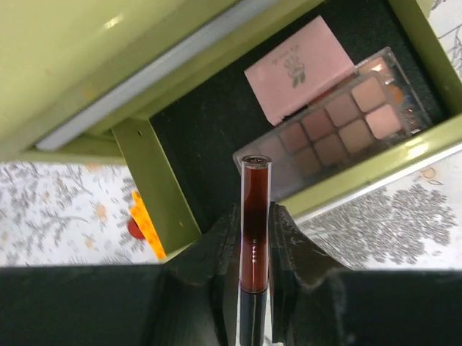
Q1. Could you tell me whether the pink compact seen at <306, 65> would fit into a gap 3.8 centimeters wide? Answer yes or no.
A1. No.

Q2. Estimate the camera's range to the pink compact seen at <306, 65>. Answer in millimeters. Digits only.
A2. 233

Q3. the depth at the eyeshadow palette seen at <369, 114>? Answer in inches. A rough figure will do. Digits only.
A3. 9

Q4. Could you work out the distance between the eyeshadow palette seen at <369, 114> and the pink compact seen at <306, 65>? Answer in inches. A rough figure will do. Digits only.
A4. 2

